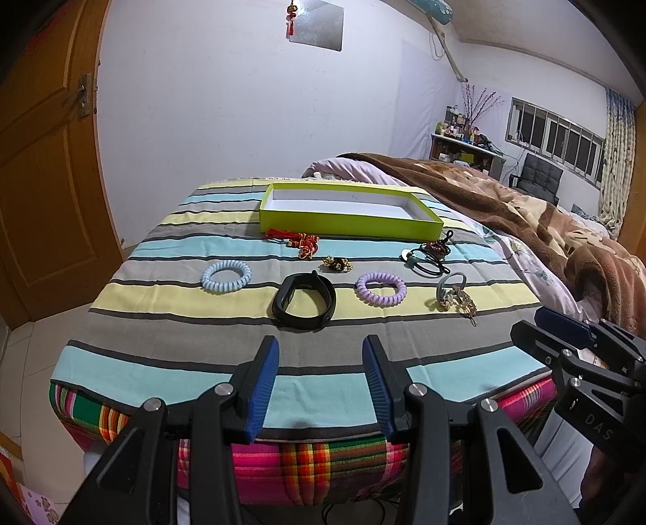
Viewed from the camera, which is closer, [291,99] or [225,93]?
[225,93]

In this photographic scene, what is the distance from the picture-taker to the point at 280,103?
1.17 m

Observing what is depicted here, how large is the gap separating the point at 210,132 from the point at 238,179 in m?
0.81

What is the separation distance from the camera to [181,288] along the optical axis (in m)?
0.23

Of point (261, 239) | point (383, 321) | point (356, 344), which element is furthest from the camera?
point (261, 239)

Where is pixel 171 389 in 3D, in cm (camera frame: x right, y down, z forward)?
(-10.7, 8.1, 14.4)

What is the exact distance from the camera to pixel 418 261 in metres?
0.31

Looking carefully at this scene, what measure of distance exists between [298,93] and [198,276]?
144.1cm

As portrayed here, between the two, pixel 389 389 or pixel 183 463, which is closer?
pixel 389 389

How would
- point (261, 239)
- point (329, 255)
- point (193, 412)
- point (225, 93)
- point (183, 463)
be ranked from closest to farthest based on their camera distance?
point (193, 412), point (183, 463), point (329, 255), point (261, 239), point (225, 93)

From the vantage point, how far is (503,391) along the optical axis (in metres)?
0.15

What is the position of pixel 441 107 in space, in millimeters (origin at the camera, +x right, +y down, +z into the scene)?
(1277, -1781, 1905)

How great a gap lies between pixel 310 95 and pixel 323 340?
1.56 meters

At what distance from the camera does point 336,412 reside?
14.7 cm

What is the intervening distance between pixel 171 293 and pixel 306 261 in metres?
0.16

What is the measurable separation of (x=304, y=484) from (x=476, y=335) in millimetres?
203

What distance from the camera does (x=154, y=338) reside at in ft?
0.58

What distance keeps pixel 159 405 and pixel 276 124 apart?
1.52 m

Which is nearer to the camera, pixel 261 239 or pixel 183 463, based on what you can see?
pixel 183 463

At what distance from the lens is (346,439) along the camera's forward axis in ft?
0.43

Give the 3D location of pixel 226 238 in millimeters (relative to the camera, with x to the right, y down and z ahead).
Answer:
(-127, -54, 321)

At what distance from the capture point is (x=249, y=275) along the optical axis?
255 millimetres

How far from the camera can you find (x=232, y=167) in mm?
1248
